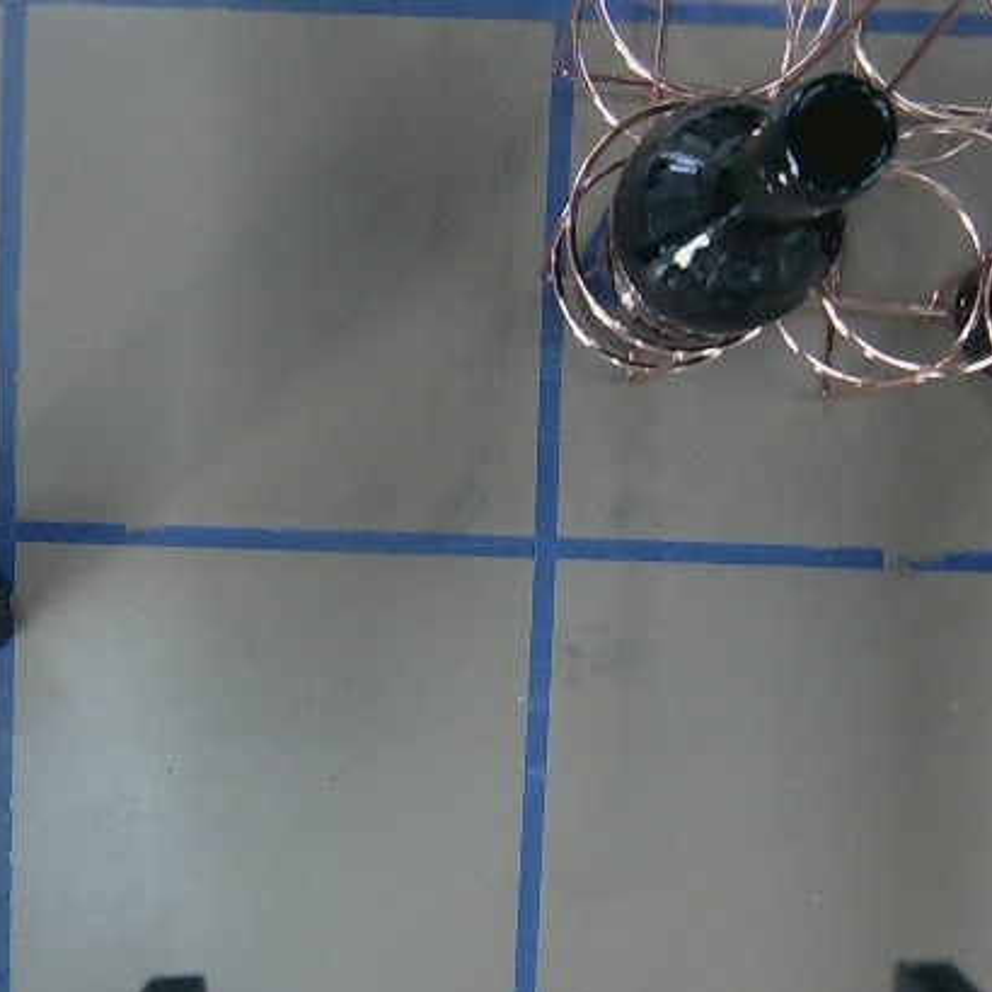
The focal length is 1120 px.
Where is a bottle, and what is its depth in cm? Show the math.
Position in the image: (731, 194)
Endpoints: (733, 99), (778, 314)
Apparent size = √((778 - 733)² + (314 - 99)²) = 220 px
Actual size ≈ 6.4 cm
Depth = focal length × actual size / apparent size = 1120 × 6.4 / 220 = 32.6 cm
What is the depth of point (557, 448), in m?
0.504
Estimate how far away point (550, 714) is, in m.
0.513
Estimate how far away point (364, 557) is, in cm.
50.8
